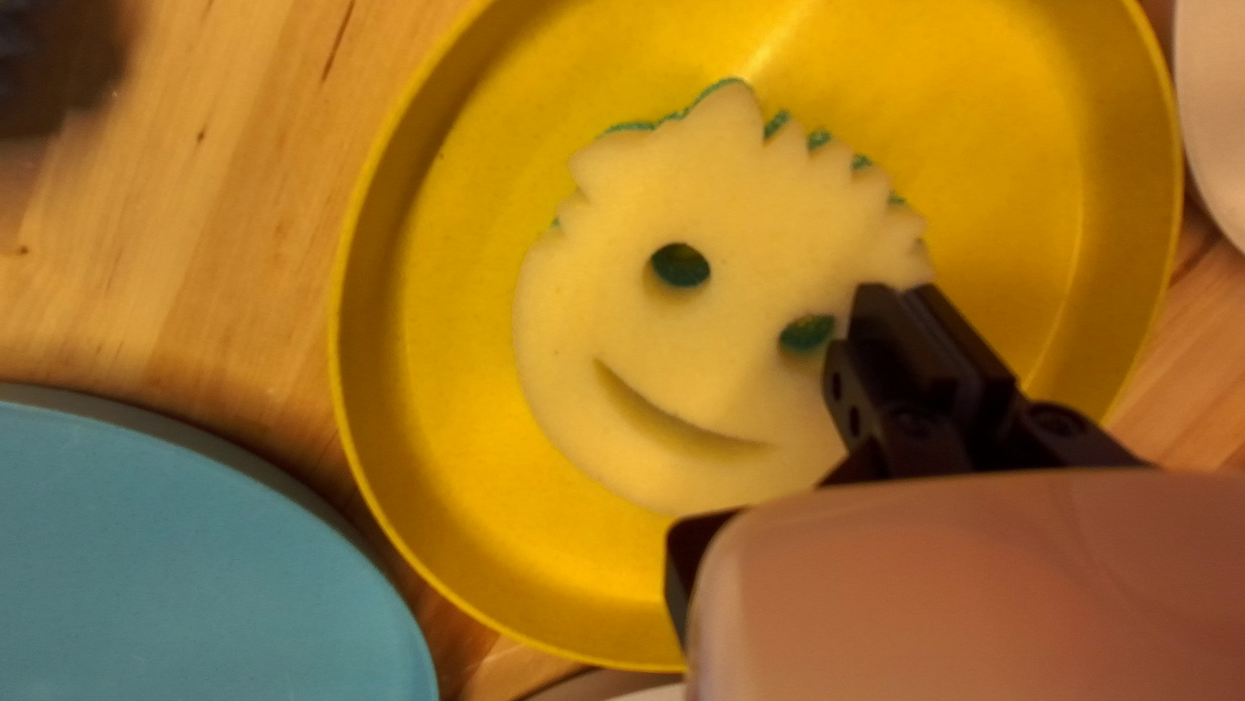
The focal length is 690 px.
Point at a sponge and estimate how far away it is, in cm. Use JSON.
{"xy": [725, 343], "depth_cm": 15.8}
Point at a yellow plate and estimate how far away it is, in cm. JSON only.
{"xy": [430, 259], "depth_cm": 18.6}
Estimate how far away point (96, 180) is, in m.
0.165
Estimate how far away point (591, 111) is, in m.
0.177
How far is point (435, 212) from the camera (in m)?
0.181
